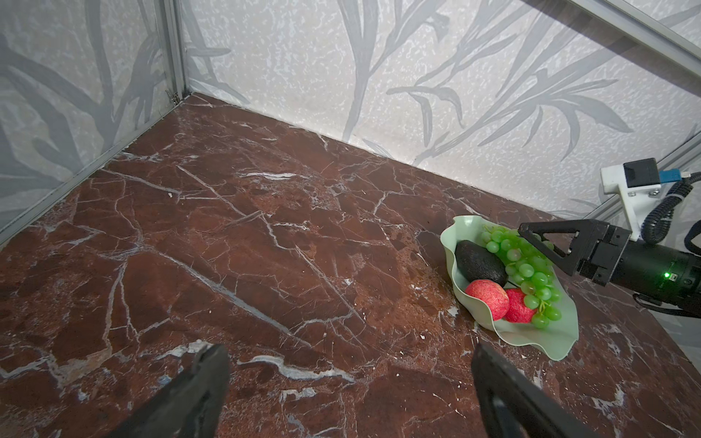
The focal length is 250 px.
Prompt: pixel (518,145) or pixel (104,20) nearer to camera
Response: Pixel (104,20)

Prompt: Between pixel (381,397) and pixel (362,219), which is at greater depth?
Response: Pixel (362,219)

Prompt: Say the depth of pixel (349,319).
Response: Roughly 32.1 centimetres

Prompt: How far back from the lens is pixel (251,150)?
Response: Roughly 47.3 centimetres

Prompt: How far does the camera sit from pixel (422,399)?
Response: Roughly 28.7 centimetres

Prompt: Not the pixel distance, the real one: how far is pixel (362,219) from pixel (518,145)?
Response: Roughly 49.3 centimetres

